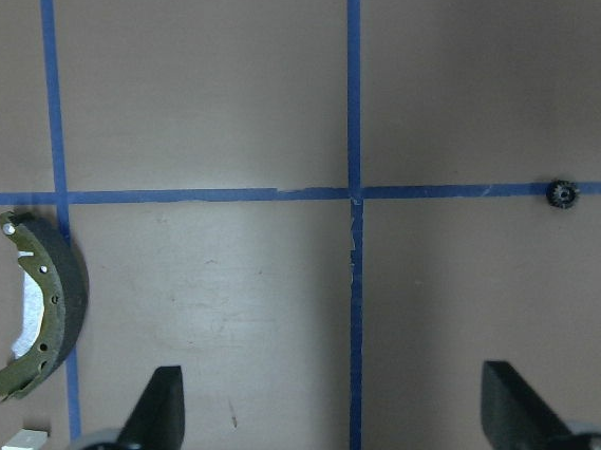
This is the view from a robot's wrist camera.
fingertip distance (the small black bearing gear) = 30.4 cm
